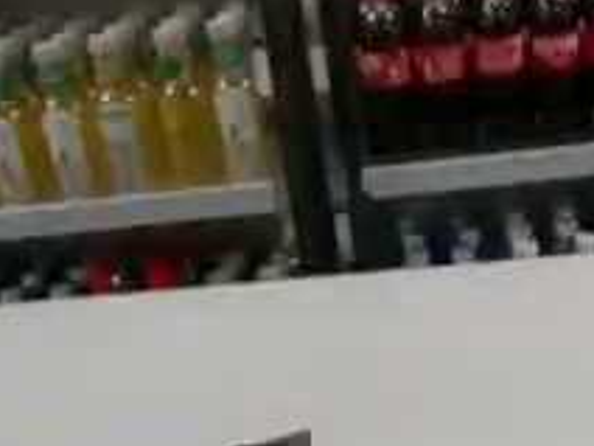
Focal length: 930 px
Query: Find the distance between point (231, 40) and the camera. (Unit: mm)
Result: 1168 millimetres
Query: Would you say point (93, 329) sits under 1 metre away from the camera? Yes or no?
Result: yes
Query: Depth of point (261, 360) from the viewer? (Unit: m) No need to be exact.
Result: 0.56 metres
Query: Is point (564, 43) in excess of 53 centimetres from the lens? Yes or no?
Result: yes
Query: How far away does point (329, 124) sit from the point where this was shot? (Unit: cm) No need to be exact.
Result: 106 centimetres
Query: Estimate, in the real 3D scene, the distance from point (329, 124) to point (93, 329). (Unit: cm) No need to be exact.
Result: 48 centimetres
